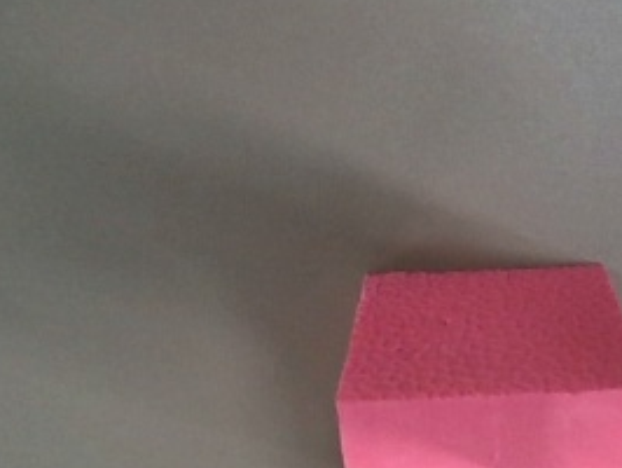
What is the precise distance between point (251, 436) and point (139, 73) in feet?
0.32

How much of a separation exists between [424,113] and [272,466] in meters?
0.10

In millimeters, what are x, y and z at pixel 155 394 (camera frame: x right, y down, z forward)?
(-40, 41, 246)

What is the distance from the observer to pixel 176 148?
8.68 inches

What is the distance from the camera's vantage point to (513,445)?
17.3 cm

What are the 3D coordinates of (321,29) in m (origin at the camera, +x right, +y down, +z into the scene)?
(0.003, -0.047, 0.205)

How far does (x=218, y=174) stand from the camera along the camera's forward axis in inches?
8.72

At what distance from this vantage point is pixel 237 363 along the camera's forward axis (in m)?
0.24

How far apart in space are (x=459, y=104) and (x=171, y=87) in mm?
67

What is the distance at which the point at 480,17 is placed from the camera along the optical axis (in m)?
0.20

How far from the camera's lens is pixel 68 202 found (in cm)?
22.9

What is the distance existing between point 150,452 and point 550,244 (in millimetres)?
120

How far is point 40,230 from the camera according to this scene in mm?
233

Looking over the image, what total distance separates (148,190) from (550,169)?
0.10 meters

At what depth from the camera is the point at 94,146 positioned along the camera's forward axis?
0.731 feet

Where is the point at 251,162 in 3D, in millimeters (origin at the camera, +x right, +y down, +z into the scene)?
(-14, -17, 219)

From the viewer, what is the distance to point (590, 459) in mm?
171

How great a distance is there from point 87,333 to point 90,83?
0.07 meters
